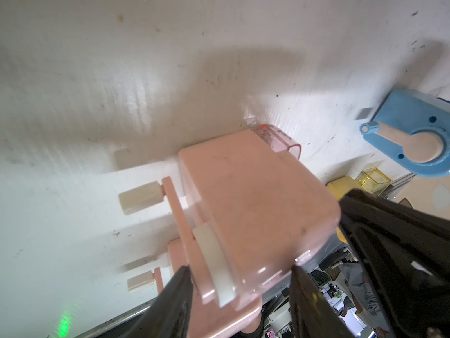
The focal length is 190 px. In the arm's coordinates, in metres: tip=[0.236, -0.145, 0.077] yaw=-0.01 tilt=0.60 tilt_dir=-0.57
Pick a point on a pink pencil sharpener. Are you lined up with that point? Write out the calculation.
Pink pencil sharpener: pixel (252, 199)
Spot straight below the gripper: (240, 275)
Offset right in the picture: about 0.017 m
Offset up in the picture: about 0.028 m
Picture right, in the arm's axes = (cos(yaw), sin(yaw)) = (cos(-0.01), sin(-0.01)) = (1.000, -0.010)
Picture up, in the arm's axes = (-sin(yaw), cos(yaw)) = (0.010, 1.000)
Move = offset right * picture right + offset up * picture up = 0.017 * (1.000, -0.010) + 0.028 * (0.010, 1.000) = (0.017, 0.028) m
Target = tip + move = (0.236, -0.145) + (0.017, 0.028) = (0.253, -0.117) m
Length of the move = sqrt(0.017^2 + 0.028^2) = 0.033 m
Lined up (within 0.02 m)? 0.033 >= 0.02, so no
